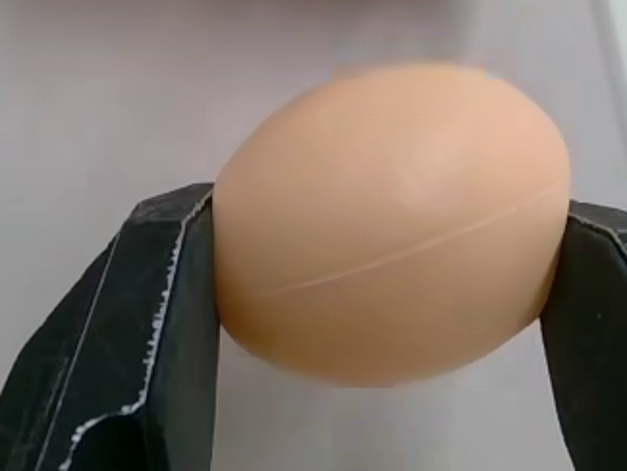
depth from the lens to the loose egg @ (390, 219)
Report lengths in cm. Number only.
8
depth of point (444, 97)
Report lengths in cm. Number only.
9
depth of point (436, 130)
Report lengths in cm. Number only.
8
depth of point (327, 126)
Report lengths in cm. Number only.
9
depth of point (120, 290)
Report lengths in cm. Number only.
7
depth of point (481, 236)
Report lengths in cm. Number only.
8
